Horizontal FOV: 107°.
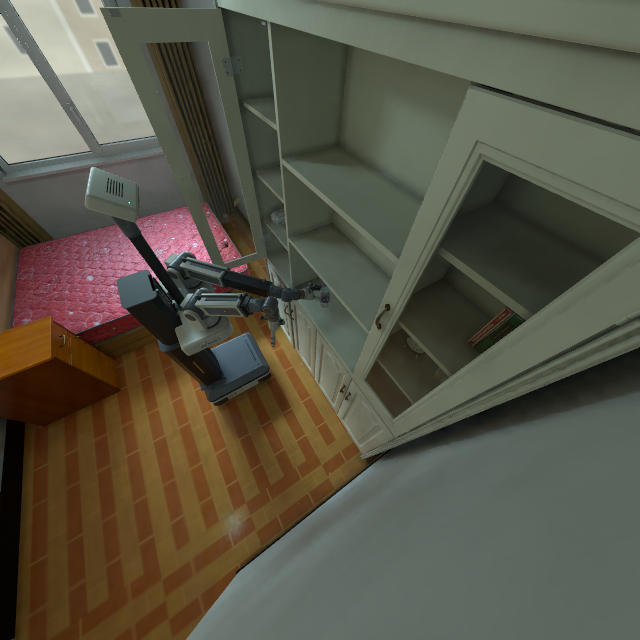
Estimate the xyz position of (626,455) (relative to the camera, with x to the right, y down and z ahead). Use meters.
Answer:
(0.337, 0.149, 0.260)

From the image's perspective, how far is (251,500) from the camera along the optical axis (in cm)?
176.1

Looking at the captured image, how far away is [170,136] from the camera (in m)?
1.04

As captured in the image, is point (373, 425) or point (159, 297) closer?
point (159, 297)

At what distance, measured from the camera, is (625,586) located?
0.528 ft

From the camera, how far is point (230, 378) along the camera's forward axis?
6.607ft

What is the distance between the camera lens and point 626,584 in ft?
0.53

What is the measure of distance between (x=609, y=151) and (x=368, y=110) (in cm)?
85.5

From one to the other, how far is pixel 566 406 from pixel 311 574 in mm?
692

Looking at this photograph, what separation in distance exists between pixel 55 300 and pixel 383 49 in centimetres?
309.3

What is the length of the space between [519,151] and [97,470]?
2868 mm

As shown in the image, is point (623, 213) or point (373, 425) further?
point (373, 425)

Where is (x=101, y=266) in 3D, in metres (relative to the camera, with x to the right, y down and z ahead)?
(-2.238, -0.548, 2.421)

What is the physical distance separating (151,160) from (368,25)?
358.0 centimetres

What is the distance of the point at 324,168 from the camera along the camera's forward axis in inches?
37.51

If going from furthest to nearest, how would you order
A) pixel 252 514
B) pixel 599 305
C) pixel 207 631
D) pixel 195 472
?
pixel 195 472
pixel 252 514
pixel 207 631
pixel 599 305

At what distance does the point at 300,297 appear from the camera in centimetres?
134.7

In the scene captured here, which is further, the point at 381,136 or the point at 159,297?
the point at 159,297

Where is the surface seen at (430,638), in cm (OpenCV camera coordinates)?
(10.4, 29.9, 22.2)

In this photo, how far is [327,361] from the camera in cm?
161.5

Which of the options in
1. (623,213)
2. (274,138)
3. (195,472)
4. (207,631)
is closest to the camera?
(623,213)

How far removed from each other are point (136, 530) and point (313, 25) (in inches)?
107.08

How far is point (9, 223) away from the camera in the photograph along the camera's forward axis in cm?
255.6
